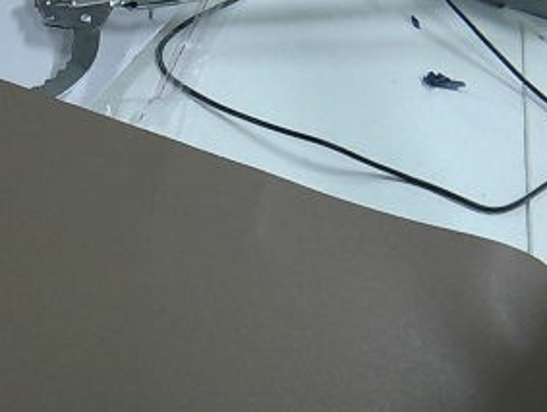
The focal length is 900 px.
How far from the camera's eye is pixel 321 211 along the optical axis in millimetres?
343

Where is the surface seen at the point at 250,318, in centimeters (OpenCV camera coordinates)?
(-0.8, 3.7, 29.9)

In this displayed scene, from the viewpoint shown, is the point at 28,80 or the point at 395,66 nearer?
the point at 28,80

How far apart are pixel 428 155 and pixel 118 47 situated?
0.196 meters

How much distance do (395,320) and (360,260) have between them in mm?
27

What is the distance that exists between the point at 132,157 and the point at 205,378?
0.095 metres

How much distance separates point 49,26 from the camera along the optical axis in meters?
0.514

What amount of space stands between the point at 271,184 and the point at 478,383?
0.104 m

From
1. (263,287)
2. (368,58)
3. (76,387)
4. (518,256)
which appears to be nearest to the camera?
(76,387)

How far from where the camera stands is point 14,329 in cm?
26.7

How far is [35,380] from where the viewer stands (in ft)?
0.847

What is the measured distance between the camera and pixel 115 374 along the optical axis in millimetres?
268

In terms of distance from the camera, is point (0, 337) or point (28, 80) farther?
point (28, 80)

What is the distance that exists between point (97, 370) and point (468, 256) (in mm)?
155

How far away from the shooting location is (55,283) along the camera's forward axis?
28.3cm

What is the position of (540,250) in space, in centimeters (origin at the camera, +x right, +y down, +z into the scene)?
(15.3, 2.6, 53.5)

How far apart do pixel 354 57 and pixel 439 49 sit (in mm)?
71

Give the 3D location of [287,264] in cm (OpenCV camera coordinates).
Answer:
(0.5, 2.1, 32.0)

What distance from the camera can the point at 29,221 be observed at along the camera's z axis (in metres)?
0.297

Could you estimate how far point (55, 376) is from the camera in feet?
0.857

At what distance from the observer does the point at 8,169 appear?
309 millimetres

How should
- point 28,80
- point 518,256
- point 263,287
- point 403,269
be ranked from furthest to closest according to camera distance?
1. point 28,80
2. point 518,256
3. point 403,269
4. point 263,287
